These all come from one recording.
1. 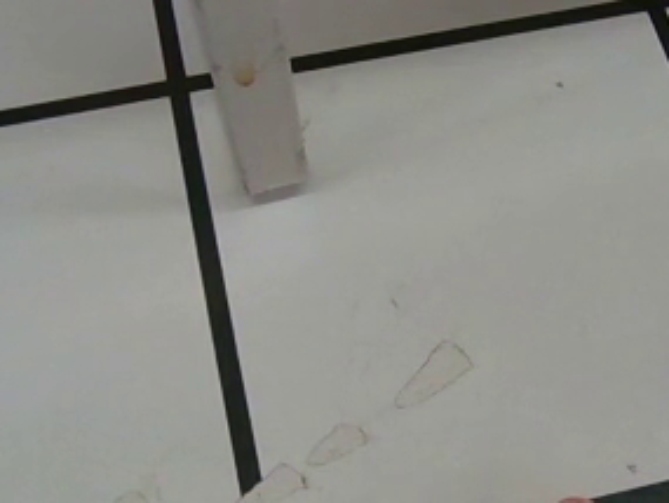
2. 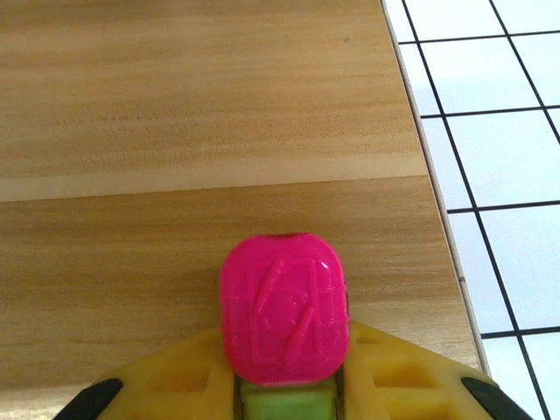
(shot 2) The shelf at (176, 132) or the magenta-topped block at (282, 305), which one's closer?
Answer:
The magenta-topped block
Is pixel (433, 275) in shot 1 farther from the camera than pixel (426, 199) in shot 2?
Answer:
Yes
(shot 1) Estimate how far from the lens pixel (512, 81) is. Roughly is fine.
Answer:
~7 in
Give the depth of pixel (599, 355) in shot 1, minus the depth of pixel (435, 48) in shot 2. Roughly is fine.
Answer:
-8 in
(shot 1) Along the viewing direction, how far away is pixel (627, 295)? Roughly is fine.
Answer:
~7 in
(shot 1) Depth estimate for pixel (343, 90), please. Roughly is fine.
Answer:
~8 in
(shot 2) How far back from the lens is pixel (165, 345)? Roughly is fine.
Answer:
~4 in
